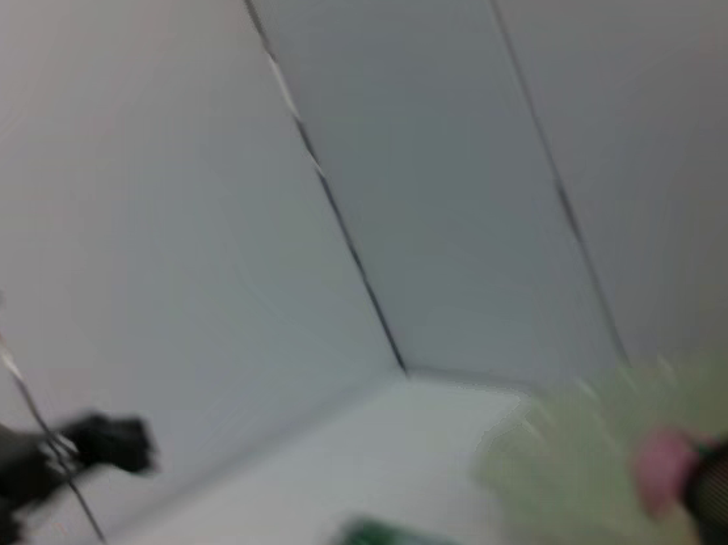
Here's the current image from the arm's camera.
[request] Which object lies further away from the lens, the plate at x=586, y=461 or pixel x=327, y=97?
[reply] Pixel x=327, y=97 is further.
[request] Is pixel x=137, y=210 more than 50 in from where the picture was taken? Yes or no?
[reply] No.
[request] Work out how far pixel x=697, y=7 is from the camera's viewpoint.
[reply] It's 47.7 cm away.
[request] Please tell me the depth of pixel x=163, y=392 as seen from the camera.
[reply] 90.3 cm.
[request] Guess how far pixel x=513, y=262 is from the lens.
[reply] About 73.8 cm.
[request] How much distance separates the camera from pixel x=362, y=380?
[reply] The depth is 101.0 cm.
